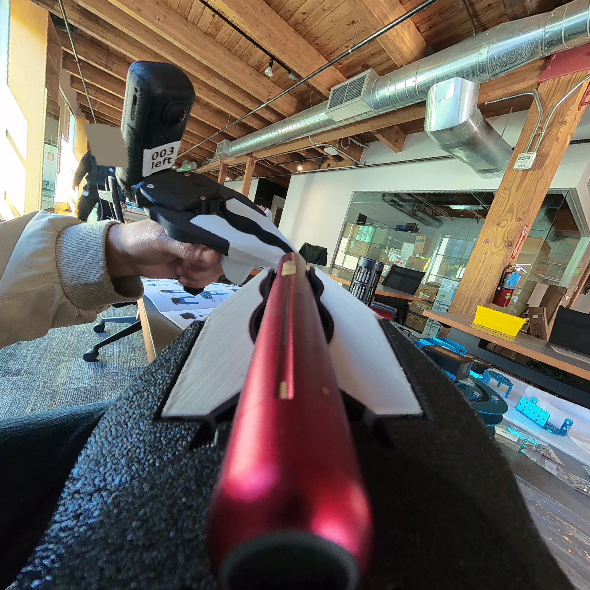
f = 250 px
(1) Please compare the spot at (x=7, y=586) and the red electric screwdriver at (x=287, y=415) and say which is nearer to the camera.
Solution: That would be the red electric screwdriver at (x=287, y=415).
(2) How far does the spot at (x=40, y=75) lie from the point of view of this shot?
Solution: 3.12m, roughly.
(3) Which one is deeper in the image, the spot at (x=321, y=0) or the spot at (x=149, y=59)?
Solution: The spot at (x=149, y=59) sits farther back.
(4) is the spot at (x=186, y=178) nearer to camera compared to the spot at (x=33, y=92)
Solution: Yes.
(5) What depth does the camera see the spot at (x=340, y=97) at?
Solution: I'd estimate 3.23m.
